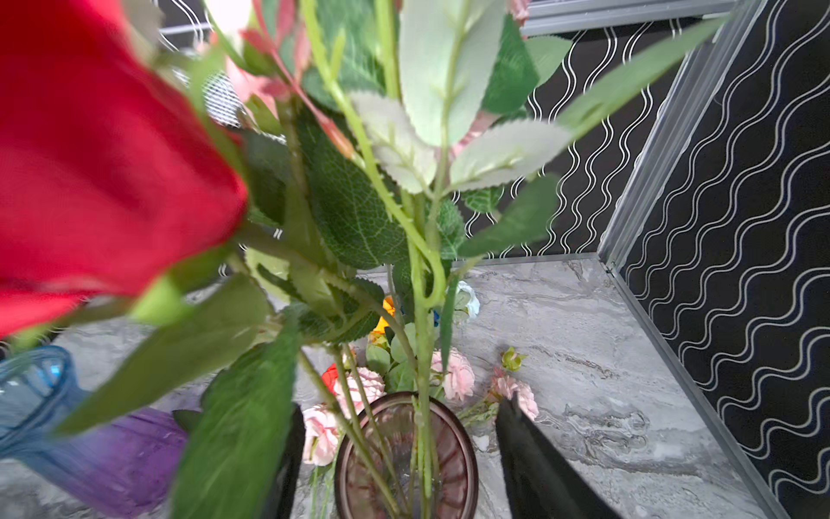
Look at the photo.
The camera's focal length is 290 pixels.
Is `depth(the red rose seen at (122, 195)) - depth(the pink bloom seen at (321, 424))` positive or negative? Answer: Negative
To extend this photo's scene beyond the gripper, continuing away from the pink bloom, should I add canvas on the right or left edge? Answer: Right
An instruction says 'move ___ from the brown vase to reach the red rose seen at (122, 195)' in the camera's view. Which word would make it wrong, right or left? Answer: Right
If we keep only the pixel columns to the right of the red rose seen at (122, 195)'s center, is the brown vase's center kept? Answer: Yes
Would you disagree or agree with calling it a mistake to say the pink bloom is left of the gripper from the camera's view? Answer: Disagree
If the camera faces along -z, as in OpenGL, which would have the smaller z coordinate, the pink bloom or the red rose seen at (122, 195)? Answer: The pink bloom
